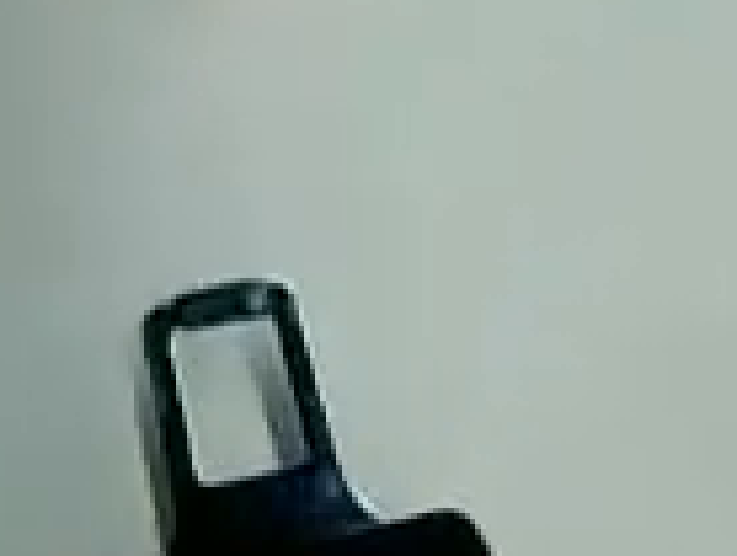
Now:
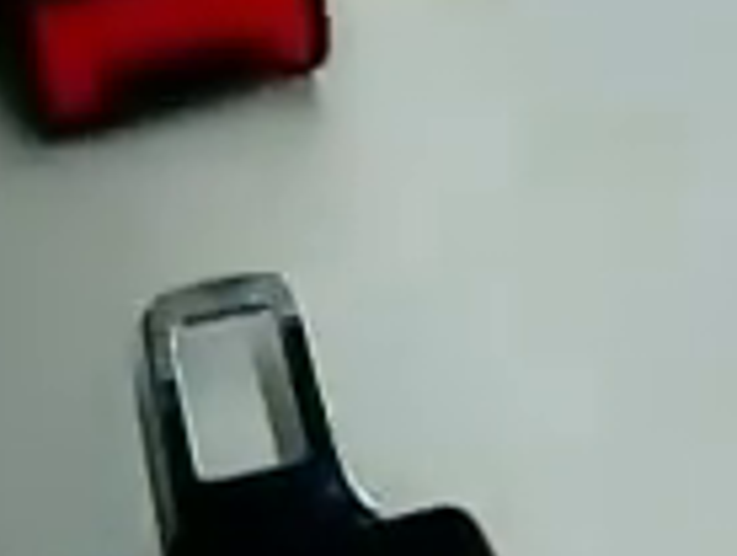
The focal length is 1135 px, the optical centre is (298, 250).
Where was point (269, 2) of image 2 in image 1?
out of view
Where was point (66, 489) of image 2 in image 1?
[19, 171]
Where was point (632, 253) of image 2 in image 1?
out of view
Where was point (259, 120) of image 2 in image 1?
out of view
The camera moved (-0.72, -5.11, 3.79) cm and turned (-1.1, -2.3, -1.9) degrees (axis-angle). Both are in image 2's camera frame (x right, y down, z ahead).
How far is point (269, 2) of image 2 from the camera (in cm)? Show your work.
Match in image 1: out of view, so can't triangulate
Depth ≈ 17.6 cm
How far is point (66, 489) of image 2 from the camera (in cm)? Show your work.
Match in image 1: (19, 171)
Lens distortion: small
With the camera's turn undone = (19, 171) rotated by (1.1, 2.3, 1.9) degrees = (70, 141)
Shift in y = 141 - 489 = -348 px
Pixels from centre = 141 - 250 = -109 px
Depth = (focal length · move down - pixels from centre · move ahead) / shift = (1135 · (-5.11) - (-109) · 3.79) / (-348) = (-5799.85 - (-413.11)) / (-348) = -5386.74 / (-348) = 15.5 cm
